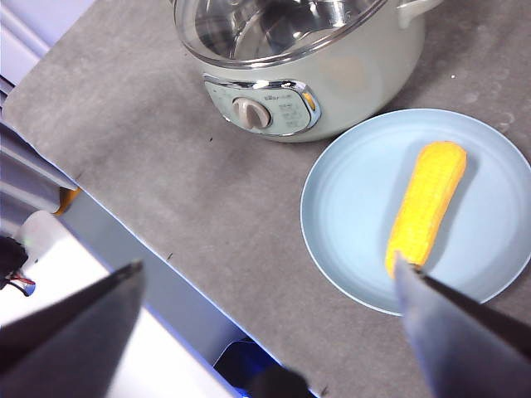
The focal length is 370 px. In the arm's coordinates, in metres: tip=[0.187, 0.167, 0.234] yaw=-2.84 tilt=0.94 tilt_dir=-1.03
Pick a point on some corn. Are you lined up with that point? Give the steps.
Corn: at (441, 161)
Where the gripper would land if it went straight down: (351, 357)
Gap right in the image ≈ 0.099 m
Gap up in the image ≈ 0.146 m
Image right, in the arm's axes = (cos(yaw), sin(yaw)) = (cos(-2.84), sin(-2.84)) = (-0.955, -0.297)
Image up, in the arm's axes = (-sin(yaw), cos(yaw)) = (0.297, -0.955)
Move = gap right · image right + gap up · image up = 0.099 · (-0.955, -0.297) + 0.146 · (0.297, -0.955) = (-0.051, -0.169) m
Target = tip + move = (0.187, 0.167) + (-0.051, -0.169) = (0.136, -0.002) m
Distance to move = √((-0.051)² + (-0.169)²) = 0.177 m
Lined up (within 0.02 m)? 0.177 ≥ 0.02, so no
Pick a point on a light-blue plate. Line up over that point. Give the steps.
Light-blue plate: at (357, 182)
Where the gripper would land if it went straight down: (351, 357)
Gap right in the image ≈ 0.025 m
Gap up in the image ≈ 0.162 m
Image right, in the arm's axes = (cos(yaw), sin(yaw)) = (cos(-2.84), sin(-2.84)) = (-0.955, -0.297)
Image up, in the arm's axes = (-sin(yaw), cos(yaw)) = (0.297, -0.955)
Move = gap right · image right + gap up · image up = 0.025 · (-0.955, -0.297) + 0.162 · (0.297, -0.955) = (0.024, -0.162) m
Target = tip + move = (0.187, 0.167) + (0.024, -0.162) = (0.211, 0.005) m
Distance to move = √(0.024² + (-0.162)²) = 0.164 m
Lined up before the move (within 0.02 m)? 0.164 ≥ 0.02, so no
